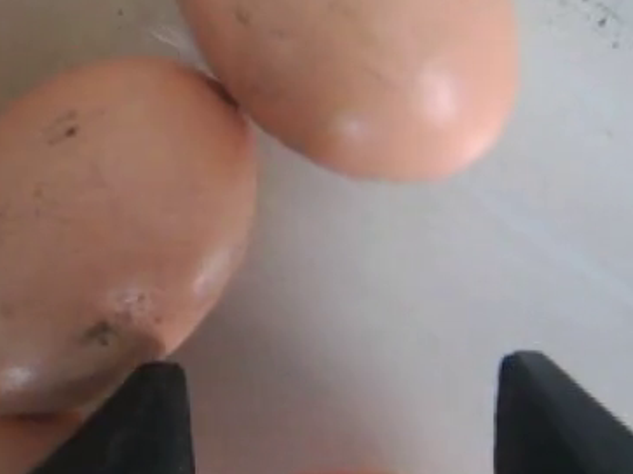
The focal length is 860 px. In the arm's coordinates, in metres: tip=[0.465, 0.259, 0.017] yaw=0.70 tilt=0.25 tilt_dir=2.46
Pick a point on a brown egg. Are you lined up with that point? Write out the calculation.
Brown egg: at (79, 241)
Where the gripper would land: (344, 347)
Error right in the picture ≈ -0.036 m
Error up in the picture ≈ 0.026 m
Picture right, in the arm's axes = (cos(yaw), sin(yaw)) = (cos(0.70), sin(0.70)) = (0.765, 0.644)
Picture up, in the arm's axes = (-sin(yaw), cos(yaw)) = (-0.644, 0.765)
Move = error right × picture right + error up × picture up = -0.036 × (0.765, 0.644) + 0.026 × (-0.644, 0.765) = (-0.044, -0.003) m
Goal = tip + move = (0.465, 0.259) + (-0.044, -0.003) = (0.421, 0.256) m
Distance to move = √((-0.044)² + (-0.003)²) = 0.044 m
Lined up (within 0.02 m)? 0.044 ≥ 0.02, so no
